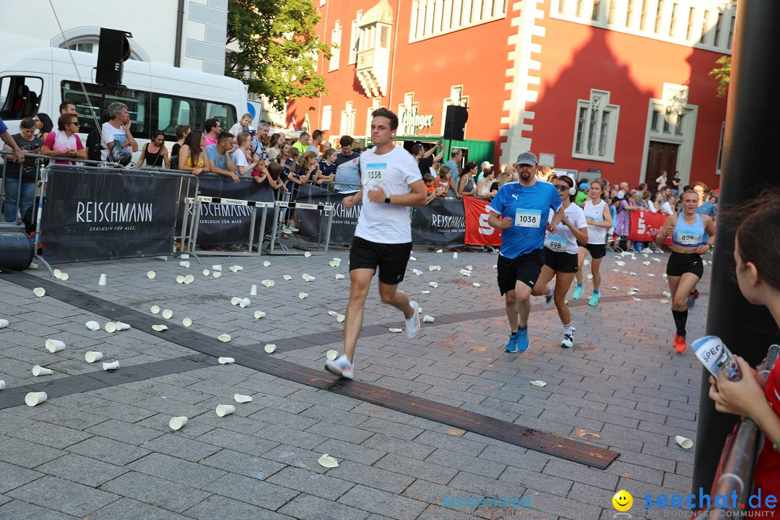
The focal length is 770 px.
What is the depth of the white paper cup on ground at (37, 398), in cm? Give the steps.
Edges: (24, 399), (47, 398)
Physical span ≈ 13.8 cm
Span in the image = √((47 - 24)² + (399 - 398)²) = 23 px
Distance from the camera = focal length × physical span / span in the image = 770 × 13.8 / 23 = 462.0 cm
